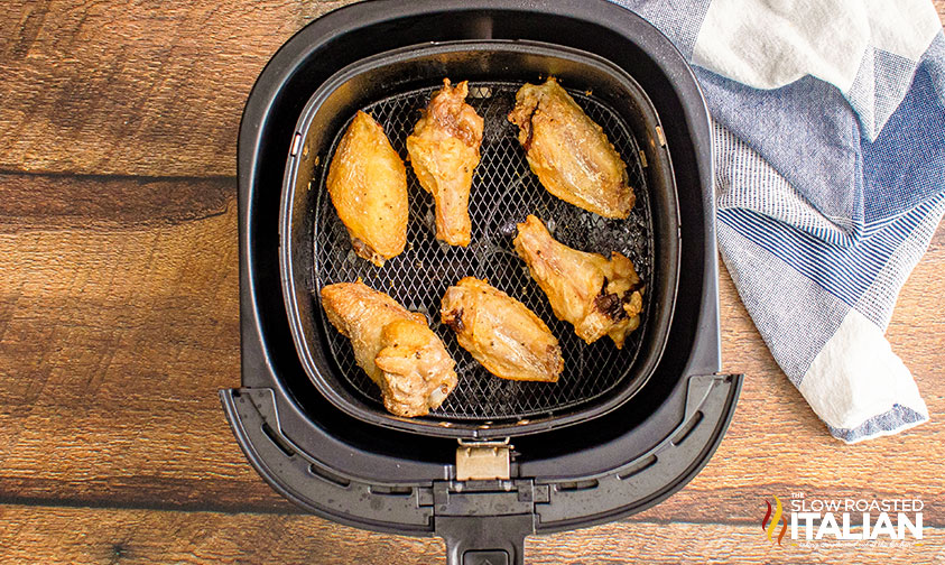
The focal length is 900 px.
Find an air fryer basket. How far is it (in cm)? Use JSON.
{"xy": [492, 233], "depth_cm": 49.9}
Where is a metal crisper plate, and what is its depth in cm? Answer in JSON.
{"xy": [489, 257], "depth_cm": 49.8}
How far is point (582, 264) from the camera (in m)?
0.48
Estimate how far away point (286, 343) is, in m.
0.47
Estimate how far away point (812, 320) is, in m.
0.53
